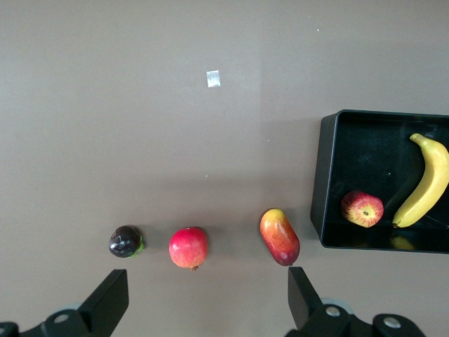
Question: Which half of the photo, left or right, would you crop off to keep the red apple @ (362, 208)?
Answer: left

Question: If a gripper meant to grasp the leftmost of the red apple or the oblong red-yellow fruit @ (279, 236) in the image slipped onto the other one, which did it end up grasping?
Answer: the red apple

Question: Sweeping your eyes across the image from right to left, which do you reach first, the oblong red-yellow fruit @ (279, 236) or the pomegranate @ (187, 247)?
Answer: the oblong red-yellow fruit

Question: Would telling the robot to swing its gripper rightward in the camera frame send it toward it or away from it, with respect to the pomegranate?
Answer: away from it

